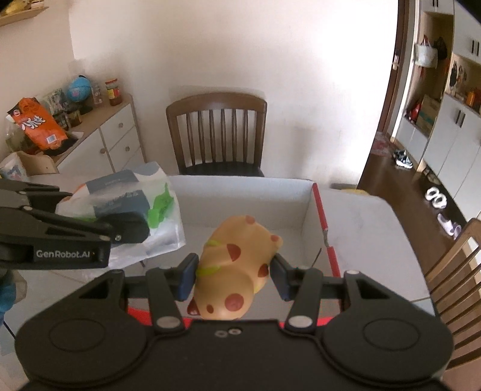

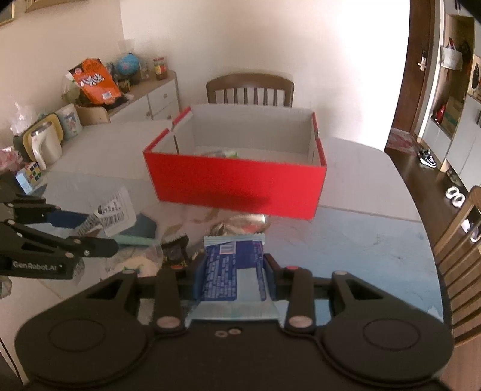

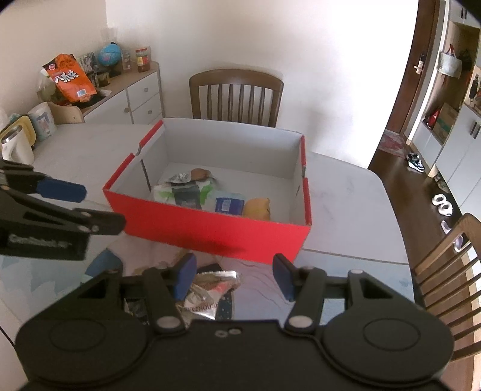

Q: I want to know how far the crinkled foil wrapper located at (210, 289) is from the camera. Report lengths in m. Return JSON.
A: {"estimate_m": 0.25}
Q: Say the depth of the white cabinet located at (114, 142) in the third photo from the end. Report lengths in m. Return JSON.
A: {"estimate_m": 0.90}
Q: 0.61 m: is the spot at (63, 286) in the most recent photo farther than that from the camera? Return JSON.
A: {"estimate": false}
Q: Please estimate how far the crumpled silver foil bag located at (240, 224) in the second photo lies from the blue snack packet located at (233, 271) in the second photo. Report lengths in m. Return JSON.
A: {"estimate_m": 0.17}
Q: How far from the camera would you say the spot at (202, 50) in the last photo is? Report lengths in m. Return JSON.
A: {"estimate_m": 0.93}
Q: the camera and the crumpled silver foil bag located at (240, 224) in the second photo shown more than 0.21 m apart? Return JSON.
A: {"estimate": true}
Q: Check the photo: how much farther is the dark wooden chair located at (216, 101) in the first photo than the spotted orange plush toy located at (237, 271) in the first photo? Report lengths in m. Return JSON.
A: {"estimate_m": 0.81}
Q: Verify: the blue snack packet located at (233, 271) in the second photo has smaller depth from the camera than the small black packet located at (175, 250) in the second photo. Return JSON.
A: {"estimate": true}
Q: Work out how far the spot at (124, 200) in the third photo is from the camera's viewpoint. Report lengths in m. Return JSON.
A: {"estimate_m": 0.27}
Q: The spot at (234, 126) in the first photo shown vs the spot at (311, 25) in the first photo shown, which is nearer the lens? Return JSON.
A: {"estimate": "spot at (311, 25) in the first photo shown"}
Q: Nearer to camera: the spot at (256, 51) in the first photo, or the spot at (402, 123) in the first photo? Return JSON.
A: {"estimate": "spot at (256, 51) in the first photo"}
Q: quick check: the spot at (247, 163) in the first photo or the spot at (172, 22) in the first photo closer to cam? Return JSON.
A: {"estimate": "spot at (172, 22) in the first photo"}
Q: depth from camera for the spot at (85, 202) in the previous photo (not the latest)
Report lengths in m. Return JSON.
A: {"estimate_m": 0.42}
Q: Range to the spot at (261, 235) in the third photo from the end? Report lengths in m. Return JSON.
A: {"estimate_m": 0.13}
